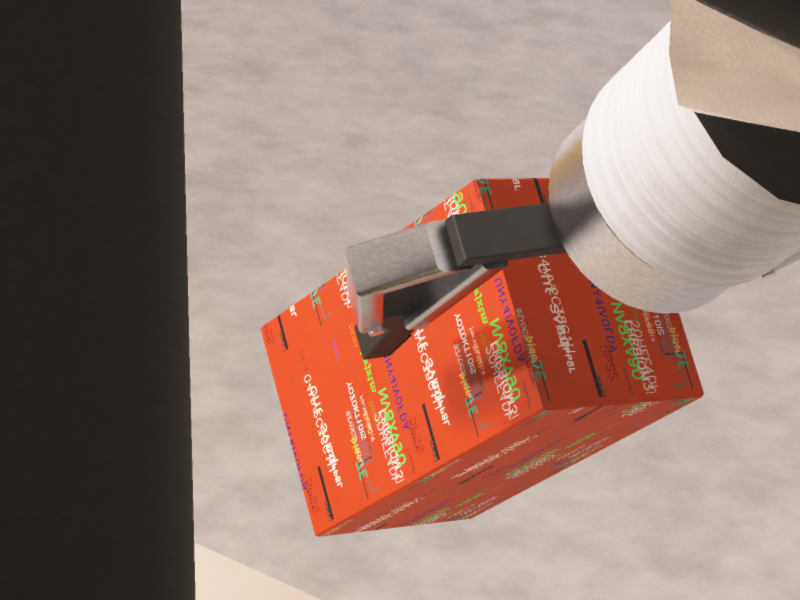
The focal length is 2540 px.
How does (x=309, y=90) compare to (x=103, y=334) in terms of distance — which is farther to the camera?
(x=309, y=90)

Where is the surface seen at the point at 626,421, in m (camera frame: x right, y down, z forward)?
(0.072, 0.039, 0.810)

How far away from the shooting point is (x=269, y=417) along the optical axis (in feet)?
7.46

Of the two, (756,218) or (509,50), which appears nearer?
(756,218)

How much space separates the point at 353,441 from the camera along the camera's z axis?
0.84m

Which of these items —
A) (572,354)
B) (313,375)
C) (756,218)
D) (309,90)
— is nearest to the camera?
(756,218)

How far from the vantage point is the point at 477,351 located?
0.79 m

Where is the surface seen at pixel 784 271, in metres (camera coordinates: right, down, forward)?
(0.393, -0.029, 2.597)

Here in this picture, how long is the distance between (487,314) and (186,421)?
33.5 cm

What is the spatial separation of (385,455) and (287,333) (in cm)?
6.5

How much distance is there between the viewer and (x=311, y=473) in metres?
0.85

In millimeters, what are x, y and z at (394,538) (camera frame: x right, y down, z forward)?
(-5, 198, 2107)

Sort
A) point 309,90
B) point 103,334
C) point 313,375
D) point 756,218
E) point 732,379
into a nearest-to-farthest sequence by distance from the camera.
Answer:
1. point 103,334
2. point 756,218
3. point 313,375
4. point 732,379
5. point 309,90

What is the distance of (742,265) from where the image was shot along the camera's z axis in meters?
0.68

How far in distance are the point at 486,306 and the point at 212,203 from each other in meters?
1.90

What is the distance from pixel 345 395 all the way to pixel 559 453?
73 millimetres

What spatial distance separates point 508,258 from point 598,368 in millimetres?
83

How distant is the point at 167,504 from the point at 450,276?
28.3cm

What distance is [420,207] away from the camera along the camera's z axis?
268.5cm

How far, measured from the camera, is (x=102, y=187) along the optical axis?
40.4cm

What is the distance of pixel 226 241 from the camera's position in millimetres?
2587

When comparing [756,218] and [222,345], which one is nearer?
[756,218]

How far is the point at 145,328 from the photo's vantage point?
42.5 cm
